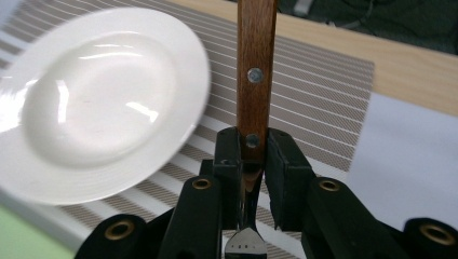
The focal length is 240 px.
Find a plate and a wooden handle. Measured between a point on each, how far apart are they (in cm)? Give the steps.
Plate: pixel (105, 85), depth ~ 25.3 cm
Wooden handle: pixel (255, 16), depth ~ 7.3 cm
Difference across the image ~ 14.2 cm
Depth difference = 25.3 - 7.3 = 18.0 cm
Total distance = sqrt(difference across the image**2 + depth difference**2) = sqrt(14.2**2 + 18.0**2) = 22.9 cm
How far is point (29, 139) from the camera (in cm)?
21.4
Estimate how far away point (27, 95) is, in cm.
23.2
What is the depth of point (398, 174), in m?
0.196
